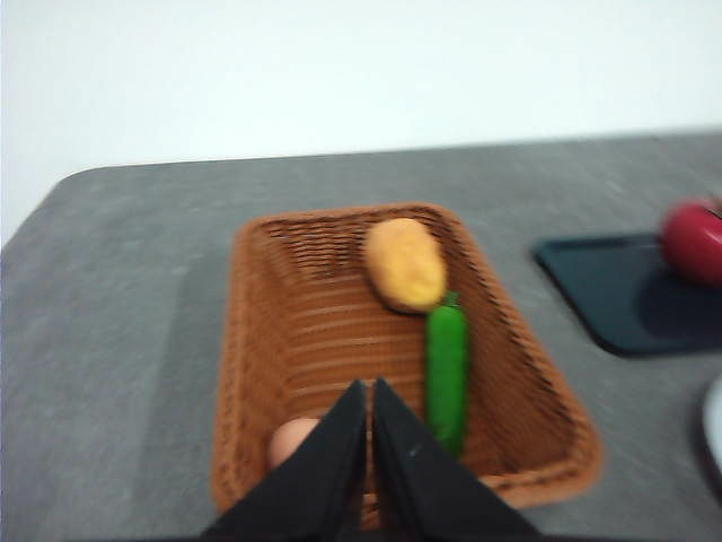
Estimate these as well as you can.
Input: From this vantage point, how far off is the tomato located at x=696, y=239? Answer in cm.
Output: Its depth is about 43.9 cm.
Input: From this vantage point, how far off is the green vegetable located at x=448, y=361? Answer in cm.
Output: Its depth is about 34.0 cm.
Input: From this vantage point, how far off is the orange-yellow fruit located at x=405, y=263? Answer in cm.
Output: Its depth is about 39.3 cm.
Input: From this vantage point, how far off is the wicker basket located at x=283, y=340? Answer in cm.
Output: Its depth is about 39.3 cm.
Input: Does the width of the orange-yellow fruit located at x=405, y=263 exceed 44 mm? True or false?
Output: True.
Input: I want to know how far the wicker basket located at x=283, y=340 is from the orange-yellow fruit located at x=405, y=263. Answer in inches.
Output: The distance is about 4.4 in.
